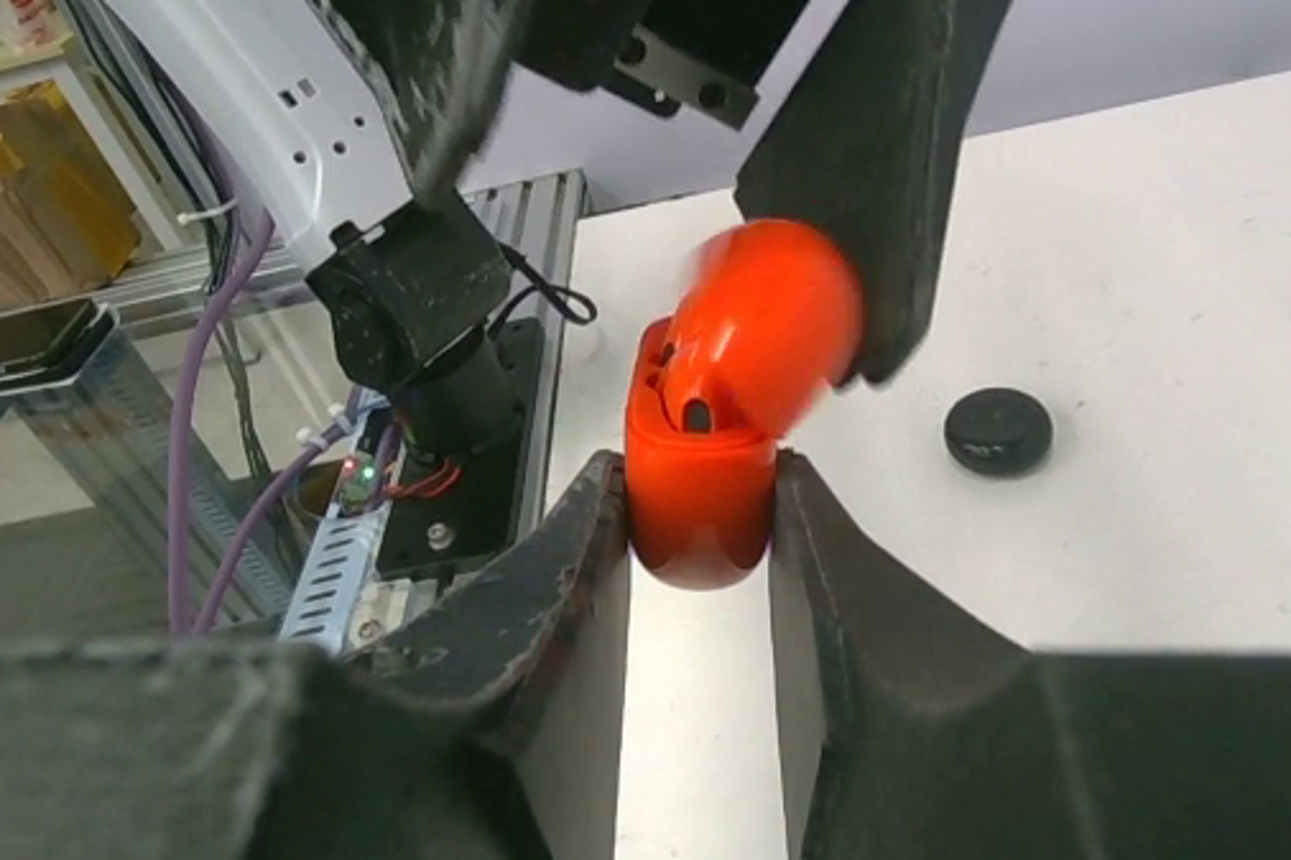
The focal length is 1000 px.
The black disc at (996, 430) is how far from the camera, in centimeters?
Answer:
45.7 cm
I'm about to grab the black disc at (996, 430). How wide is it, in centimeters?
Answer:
4.8 cm
